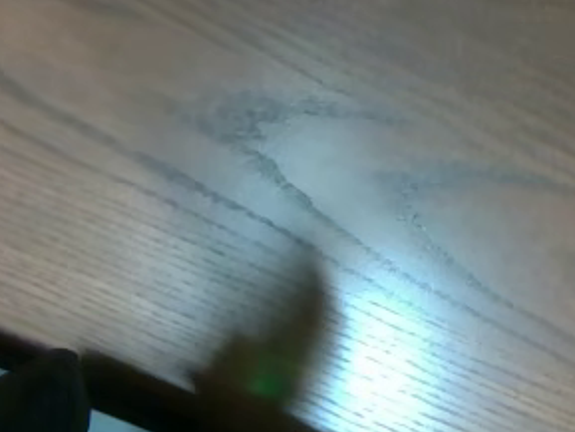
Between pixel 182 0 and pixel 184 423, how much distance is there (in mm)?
239

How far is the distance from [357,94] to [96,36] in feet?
0.454

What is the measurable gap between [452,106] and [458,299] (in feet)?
0.347

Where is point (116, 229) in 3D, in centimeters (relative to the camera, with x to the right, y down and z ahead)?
(-9.2, 0.7, 37.6)

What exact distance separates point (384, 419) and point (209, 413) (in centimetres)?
10.3

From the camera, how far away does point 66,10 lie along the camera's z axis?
34.5 cm

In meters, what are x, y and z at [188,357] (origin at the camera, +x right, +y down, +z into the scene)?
(-0.055, 0.080, 0.391)

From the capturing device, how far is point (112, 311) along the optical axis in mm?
392

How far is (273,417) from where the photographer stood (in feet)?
1.284

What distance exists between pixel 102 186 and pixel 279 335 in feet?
0.417

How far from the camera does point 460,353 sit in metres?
0.356

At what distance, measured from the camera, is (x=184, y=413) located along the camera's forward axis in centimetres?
40.3

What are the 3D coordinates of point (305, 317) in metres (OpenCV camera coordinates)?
(0.011, 0.056, 0.369)

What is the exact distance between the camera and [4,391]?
0.292 ft

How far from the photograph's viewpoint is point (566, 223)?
32.3cm

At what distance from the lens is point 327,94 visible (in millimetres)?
329

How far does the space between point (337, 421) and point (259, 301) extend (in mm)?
84

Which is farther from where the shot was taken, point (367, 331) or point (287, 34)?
point (367, 331)

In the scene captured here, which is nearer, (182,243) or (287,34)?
(287,34)

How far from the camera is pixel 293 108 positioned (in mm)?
335

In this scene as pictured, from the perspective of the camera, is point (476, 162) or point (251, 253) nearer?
point (476, 162)
